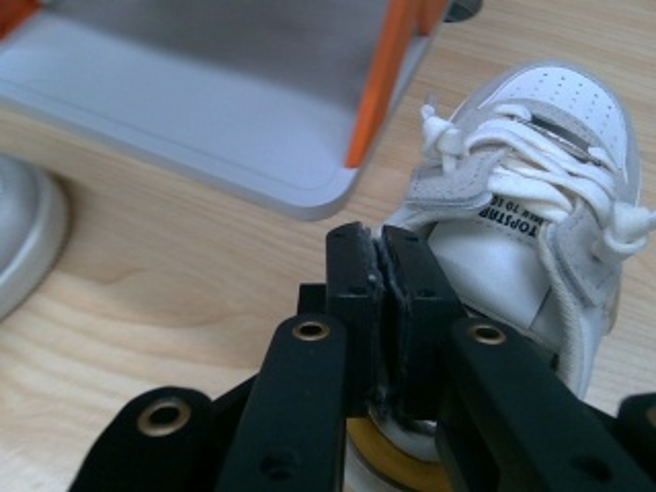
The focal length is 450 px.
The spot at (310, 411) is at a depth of 56 millimeters.
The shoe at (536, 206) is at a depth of 104 millimeters.
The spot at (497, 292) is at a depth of 107 millimeters.
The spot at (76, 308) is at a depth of 201 millimeters.
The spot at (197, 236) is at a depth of 216 millimeters.
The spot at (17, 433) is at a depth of 177 millimeters.
